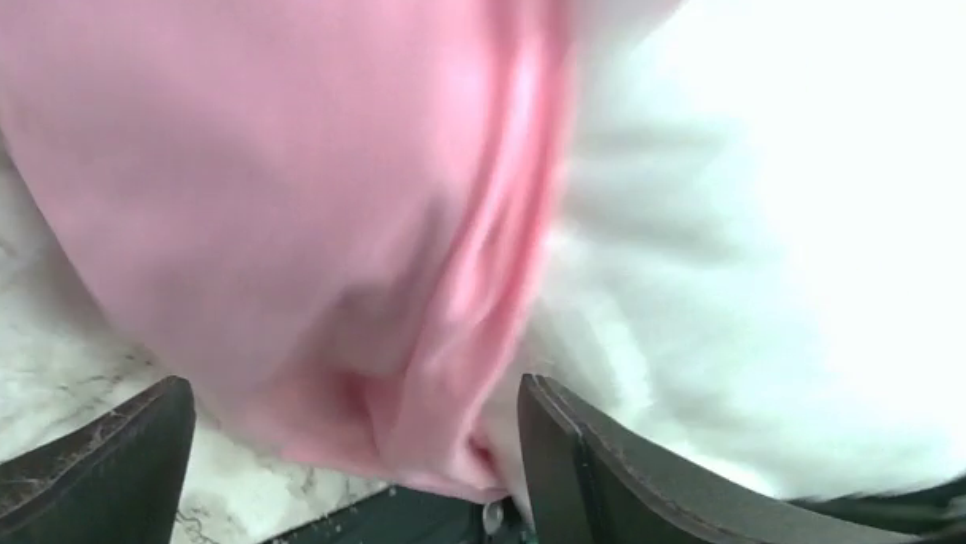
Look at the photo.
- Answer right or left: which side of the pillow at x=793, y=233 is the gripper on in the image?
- left
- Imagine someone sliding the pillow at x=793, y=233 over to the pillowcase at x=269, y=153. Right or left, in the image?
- left
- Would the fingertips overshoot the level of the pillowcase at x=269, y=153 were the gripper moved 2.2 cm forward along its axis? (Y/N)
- N
